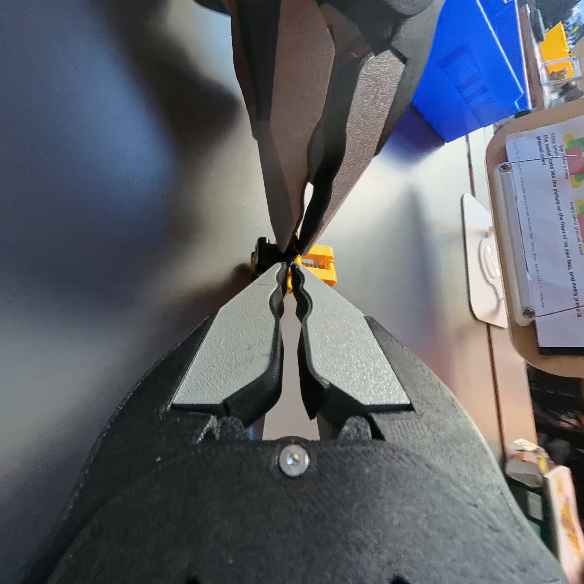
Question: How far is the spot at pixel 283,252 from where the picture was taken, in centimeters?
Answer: 14.5 cm

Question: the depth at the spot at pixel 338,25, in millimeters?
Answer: 112 mm

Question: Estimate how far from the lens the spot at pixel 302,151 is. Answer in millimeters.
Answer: 114 mm

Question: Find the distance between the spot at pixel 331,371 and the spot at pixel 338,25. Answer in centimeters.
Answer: 15.1 cm

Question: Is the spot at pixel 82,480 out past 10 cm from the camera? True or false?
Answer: false

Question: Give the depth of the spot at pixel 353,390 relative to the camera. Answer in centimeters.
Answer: 6.8 cm

